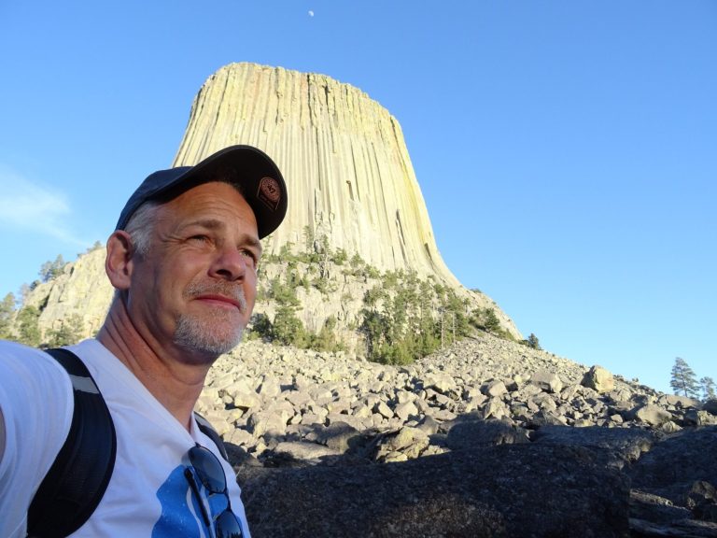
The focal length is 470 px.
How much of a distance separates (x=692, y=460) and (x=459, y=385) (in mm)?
6961

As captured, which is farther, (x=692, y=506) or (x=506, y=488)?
(x=692, y=506)

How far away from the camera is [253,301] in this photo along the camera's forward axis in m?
1.70

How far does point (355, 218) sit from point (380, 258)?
4.69 m

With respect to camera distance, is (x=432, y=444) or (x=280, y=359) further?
(x=280, y=359)

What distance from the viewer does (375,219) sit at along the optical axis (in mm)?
47062

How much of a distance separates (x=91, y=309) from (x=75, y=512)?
126 ft

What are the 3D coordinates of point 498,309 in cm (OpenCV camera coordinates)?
(1261, 367, 4212)

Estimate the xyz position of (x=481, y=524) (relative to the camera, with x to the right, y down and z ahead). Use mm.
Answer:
(627, 1304, 2381)

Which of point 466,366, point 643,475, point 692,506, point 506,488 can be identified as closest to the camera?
point 506,488

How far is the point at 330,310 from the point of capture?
114 feet

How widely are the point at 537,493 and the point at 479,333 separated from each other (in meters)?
31.5

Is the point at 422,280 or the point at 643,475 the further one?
the point at 422,280

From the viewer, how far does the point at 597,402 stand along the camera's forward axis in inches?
379

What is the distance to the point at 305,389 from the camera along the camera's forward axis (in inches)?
458

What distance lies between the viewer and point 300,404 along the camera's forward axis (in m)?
9.55

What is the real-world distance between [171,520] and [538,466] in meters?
2.21

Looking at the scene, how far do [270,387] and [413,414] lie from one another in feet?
14.5

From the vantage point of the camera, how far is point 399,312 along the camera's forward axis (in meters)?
32.0

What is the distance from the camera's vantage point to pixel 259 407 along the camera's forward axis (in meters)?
9.44

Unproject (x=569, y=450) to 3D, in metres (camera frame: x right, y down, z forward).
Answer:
(1.24, 1.07, 2.74)

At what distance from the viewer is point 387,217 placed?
48062 millimetres

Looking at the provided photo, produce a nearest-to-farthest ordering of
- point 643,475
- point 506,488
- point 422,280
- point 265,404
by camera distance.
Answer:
point 506,488, point 643,475, point 265,404, point 422,280
